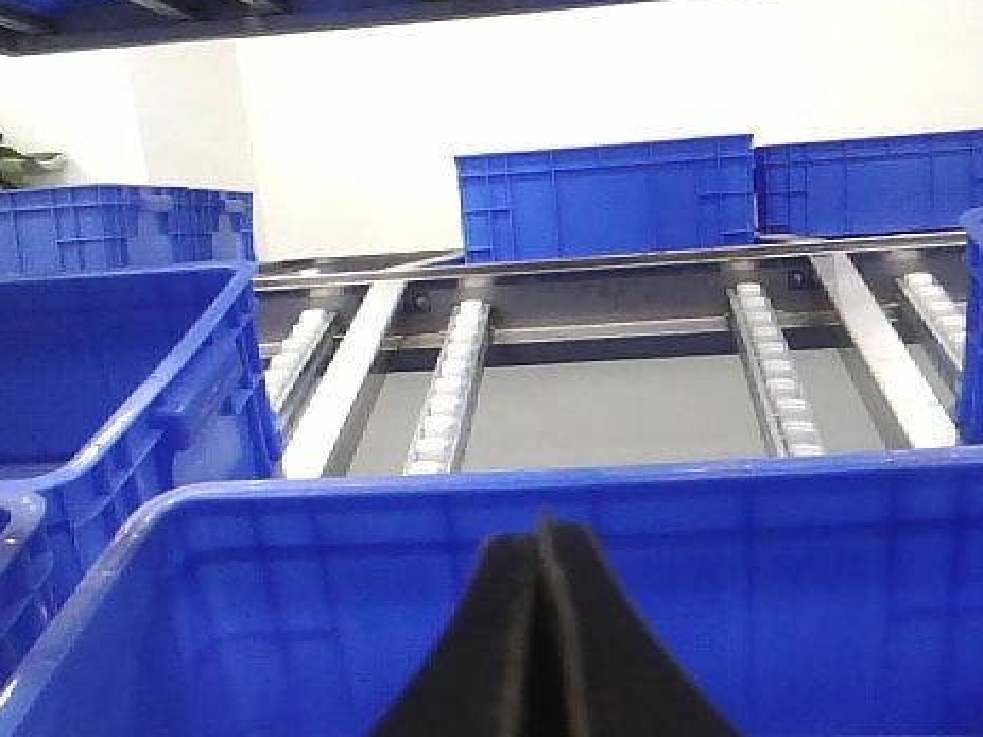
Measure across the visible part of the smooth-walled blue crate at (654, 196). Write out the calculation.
True size ≈ 39.3 cm
Opposite edges: (460, 211), (750, 188)
Size in the image = √((750 − 460)² + (211 − 188)²) = 291 px
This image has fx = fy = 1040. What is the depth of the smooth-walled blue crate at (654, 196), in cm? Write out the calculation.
Distance from the camera = focal length × true size / size in the image = 1040 × 39.3 / 291 = 140.5 cm
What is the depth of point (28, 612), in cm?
47.3
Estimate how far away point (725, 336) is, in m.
1.08
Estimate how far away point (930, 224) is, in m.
1.63
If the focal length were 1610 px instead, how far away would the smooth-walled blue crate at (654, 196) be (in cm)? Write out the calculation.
Distance from the camera = focal length × true size / size in the image = 1610 × 39.3 / 291 = 217.4 cm
